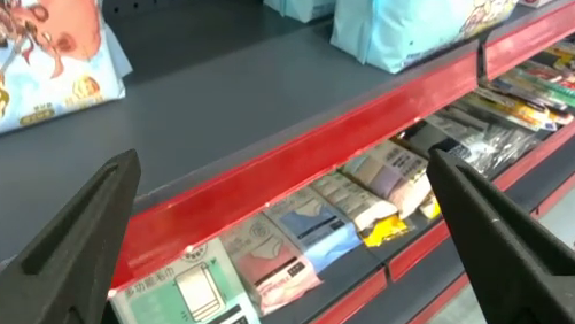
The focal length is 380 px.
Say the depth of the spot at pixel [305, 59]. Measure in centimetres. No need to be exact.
Approx. 39 cm
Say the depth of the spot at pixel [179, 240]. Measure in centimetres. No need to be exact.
Approx. 25 cm
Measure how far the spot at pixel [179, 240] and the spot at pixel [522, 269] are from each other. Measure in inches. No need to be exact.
Approx. 8 in
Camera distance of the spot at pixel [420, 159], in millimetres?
Approx. 794 mm
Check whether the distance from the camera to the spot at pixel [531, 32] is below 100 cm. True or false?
True
